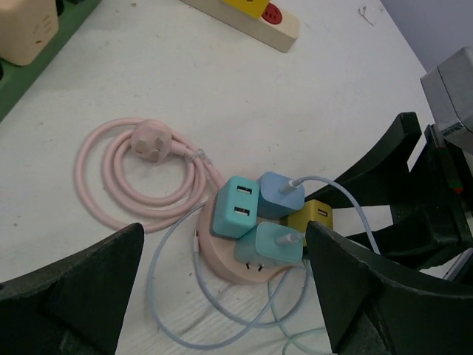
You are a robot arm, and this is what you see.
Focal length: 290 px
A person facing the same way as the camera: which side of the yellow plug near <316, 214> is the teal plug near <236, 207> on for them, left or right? Left.
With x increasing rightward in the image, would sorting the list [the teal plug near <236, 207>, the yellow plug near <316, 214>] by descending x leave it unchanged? No.
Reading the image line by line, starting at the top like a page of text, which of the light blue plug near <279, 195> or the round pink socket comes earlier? The light blue plug.
